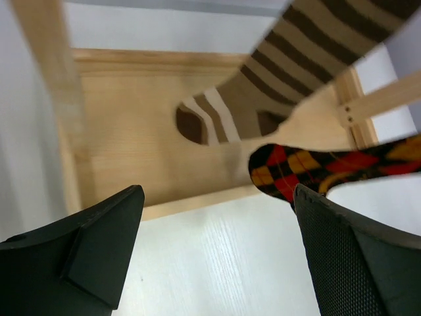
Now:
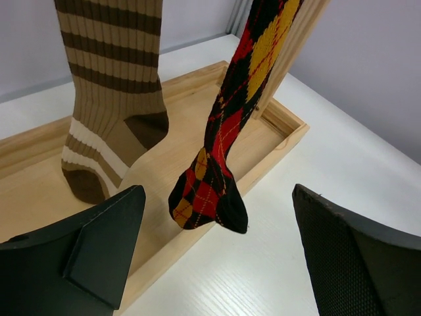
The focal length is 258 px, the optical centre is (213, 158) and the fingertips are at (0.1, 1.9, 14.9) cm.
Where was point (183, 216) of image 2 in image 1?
[260, 180]
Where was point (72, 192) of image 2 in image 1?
[175, 122]
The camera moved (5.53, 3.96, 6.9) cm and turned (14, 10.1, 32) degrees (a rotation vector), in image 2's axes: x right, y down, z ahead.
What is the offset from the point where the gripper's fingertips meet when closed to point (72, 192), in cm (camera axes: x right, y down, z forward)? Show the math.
Match in image 1: (175, 122)
Lens distortion: small
Without the rotation = (175, 122) rotated by (-14, -10.1, -32) degrees = (132, 222)
Disparity in x = 132 - 72 = 60 px
Pixels from centre = 132 - 213 = -81 px
Depth = (focal length * move right - pixels from centre * move ahead) / disparity = (258 * 5.53 - (-81) * 6.9) / 60 = (1426.74 - (-558.9)) / 60 = 1985.64 / 60 = 33.1 cm
Right of the camera ≈ -18.3 cm
Down from the camera ≈ 4.4 cm
Offset = (right, down, depth) - fingertips = (-18.3, 4.4, 33.1) - (0.1, 1.9, 14.9) = (-18.4, 2.5, 18.2) cm
If I closed now, would that point be between the fingertips? no
